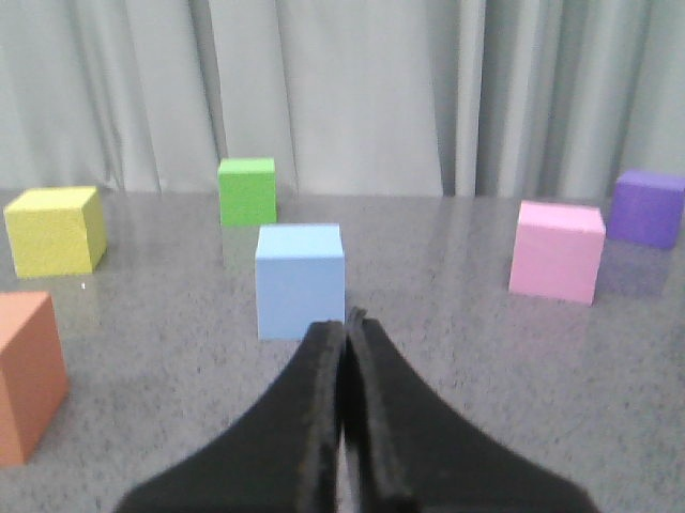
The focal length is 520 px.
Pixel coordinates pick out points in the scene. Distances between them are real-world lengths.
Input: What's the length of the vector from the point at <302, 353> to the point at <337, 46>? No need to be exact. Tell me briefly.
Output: 62 centimeters or so.
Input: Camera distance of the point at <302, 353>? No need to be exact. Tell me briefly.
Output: 10 centimeters from the camera.
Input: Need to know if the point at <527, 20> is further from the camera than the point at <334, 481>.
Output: yep
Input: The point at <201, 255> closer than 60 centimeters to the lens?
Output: yep
